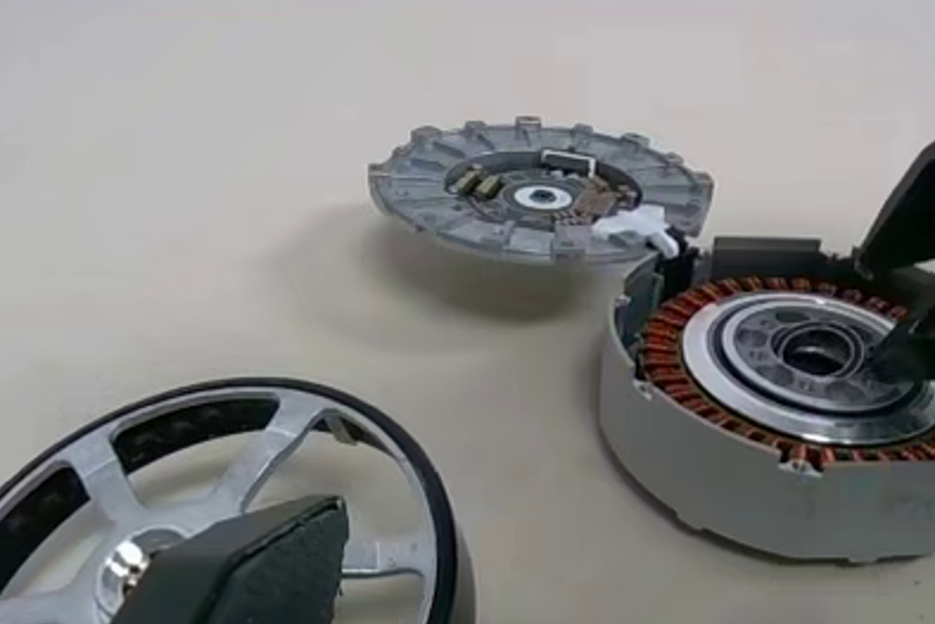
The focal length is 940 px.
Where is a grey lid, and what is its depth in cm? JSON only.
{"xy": [511, 193], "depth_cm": 24.9}
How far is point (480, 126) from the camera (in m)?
0.273
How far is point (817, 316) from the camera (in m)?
0.211
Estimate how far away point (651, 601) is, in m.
0.171
